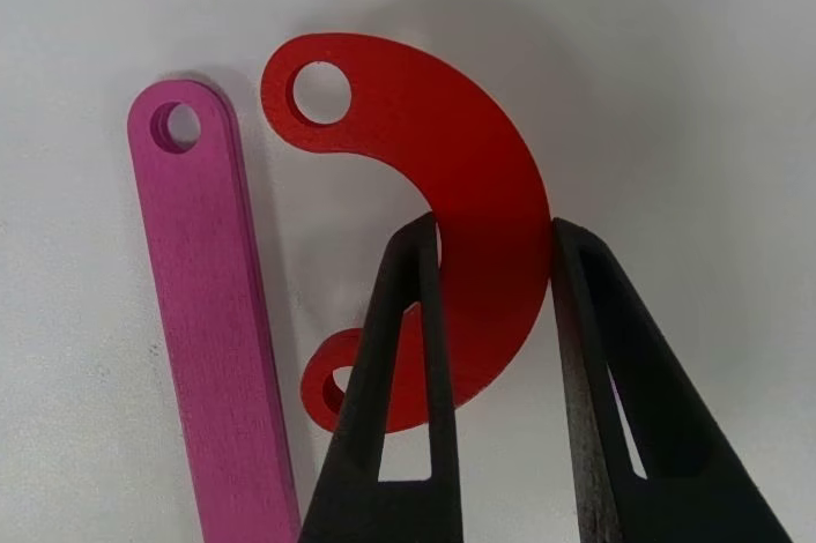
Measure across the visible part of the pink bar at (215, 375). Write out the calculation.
Physical size ≈ 2.0 cm
Edge pixels: (174, 383), (274, 366)
Size in pixels = √((274 - 174)² + (383 - 366)²) = 101 px
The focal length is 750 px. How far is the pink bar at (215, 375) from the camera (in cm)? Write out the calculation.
Distance = focal length · physical size / size in pixels = 750 · 2.0 / 101 = 14.9 cm
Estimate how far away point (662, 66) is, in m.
0.135
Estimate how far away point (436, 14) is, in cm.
13.5
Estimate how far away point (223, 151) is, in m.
0.134
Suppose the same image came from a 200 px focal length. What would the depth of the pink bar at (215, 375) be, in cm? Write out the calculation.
Distance = focal length · physical size / size in pixels = 200 · 2.0 / 101 = 4.0 cm
